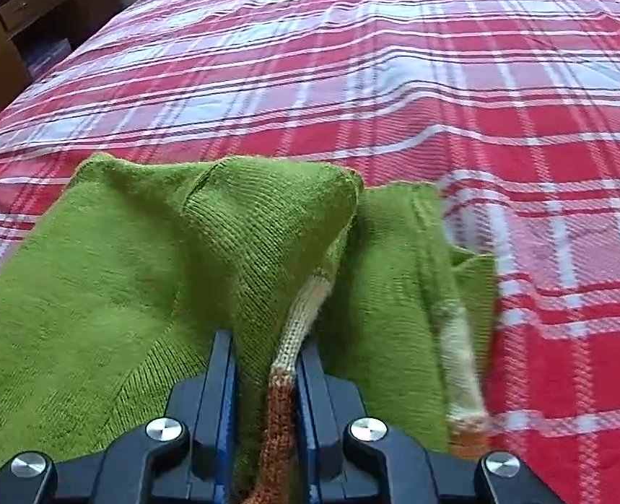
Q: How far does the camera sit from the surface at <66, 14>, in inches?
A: 64 inches
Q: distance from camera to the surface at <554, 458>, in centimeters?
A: 13 centimeters
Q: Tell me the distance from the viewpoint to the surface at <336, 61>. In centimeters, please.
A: 35 centimeters
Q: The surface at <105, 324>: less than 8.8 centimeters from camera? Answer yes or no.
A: no
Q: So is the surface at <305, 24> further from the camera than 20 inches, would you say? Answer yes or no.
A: no
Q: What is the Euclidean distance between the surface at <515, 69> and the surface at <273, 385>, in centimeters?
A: 31 centimeters
